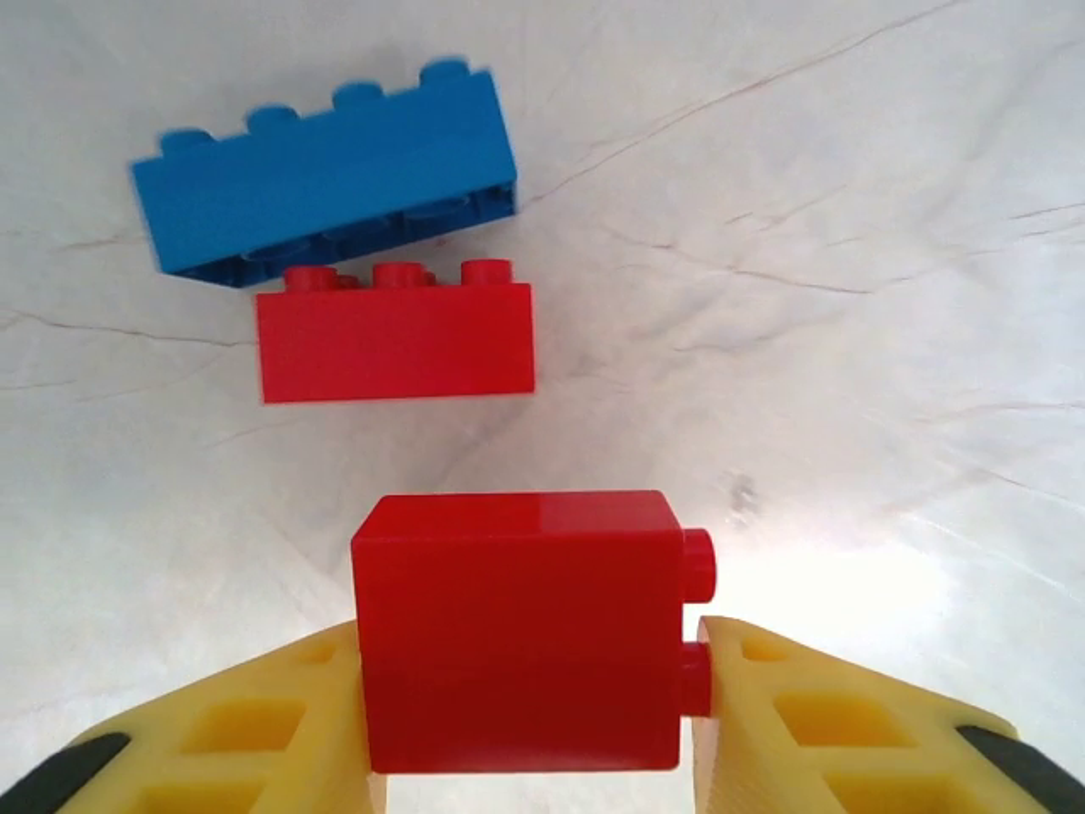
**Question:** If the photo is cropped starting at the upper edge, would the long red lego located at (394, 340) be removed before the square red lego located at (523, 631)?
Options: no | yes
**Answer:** yes

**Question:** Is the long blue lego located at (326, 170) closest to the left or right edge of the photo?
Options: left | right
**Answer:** left

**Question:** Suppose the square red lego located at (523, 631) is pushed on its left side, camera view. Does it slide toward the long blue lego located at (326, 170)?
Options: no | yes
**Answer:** no

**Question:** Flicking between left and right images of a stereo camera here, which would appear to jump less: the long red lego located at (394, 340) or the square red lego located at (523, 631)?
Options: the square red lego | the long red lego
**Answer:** the long red lego

